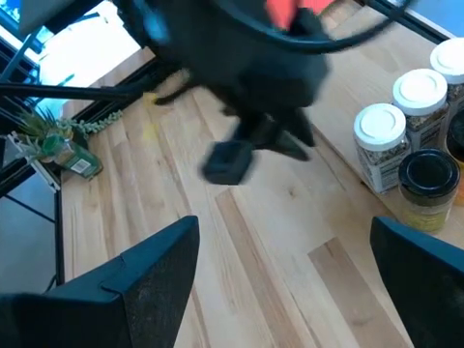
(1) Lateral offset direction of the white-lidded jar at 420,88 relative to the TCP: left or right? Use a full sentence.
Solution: Aligning the TCP with the white-lidded jar at 420,88 requires a shift to the right.
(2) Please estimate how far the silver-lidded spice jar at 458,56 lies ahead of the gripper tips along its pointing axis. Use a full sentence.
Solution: Counting only the direction the gripper points, the silver-lidded spice jar at 458,56 is ahead of the jaw tips by 20.4 centimeters.
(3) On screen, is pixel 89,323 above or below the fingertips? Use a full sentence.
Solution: In the camera image, pixel 89,323 is below the fingertips.
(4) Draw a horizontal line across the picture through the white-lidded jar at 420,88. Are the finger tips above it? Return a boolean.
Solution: False.
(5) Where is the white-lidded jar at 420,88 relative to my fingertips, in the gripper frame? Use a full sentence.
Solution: Measured from the fingertips in the gripper's frame, the white-lidded jar at 420,88 lies 13.6 centimeters right, 3.0 centimeters up and 19.5 centimeters forward.
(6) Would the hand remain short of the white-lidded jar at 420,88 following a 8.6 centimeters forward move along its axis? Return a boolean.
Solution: true
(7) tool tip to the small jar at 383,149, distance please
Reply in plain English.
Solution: Straight-line range from the fingertips to the small jar at 383,149: 20.8 centimeters.
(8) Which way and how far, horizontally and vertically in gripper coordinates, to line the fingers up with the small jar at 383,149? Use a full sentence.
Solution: Aligning the claw with the small jar at 383,149 in the gripper's frame takes 10.4 centimeters right and 2.2 centimeters down.
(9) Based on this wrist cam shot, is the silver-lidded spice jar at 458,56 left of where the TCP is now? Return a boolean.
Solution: false
